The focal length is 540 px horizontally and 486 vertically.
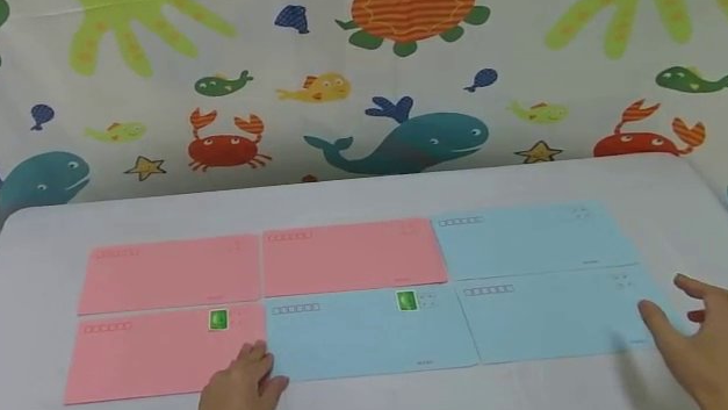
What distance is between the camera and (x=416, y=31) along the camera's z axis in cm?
69.1

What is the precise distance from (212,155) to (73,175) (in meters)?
0.222

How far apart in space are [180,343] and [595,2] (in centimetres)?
66.3

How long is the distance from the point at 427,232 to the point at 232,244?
0.262m

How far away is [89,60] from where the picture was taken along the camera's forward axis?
651mm

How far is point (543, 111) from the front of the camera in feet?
2.685

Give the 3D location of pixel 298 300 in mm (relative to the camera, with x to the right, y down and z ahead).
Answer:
(-85, 133, 700)

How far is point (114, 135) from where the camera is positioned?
77.2 centimetres

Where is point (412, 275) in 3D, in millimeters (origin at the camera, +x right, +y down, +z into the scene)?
(57, 97, 727)

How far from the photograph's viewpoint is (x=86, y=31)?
24.28 inches

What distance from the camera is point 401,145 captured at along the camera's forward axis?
878 millimetres

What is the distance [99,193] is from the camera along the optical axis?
0.844m

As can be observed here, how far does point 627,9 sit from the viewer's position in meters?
0.690

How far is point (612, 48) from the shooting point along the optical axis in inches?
28.84

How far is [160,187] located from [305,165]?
9.92 inches

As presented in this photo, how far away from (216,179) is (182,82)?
23.3 cm

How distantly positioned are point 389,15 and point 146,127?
0.398 m

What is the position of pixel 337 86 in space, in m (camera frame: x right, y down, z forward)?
(-0.037, -0.186, 0.767)
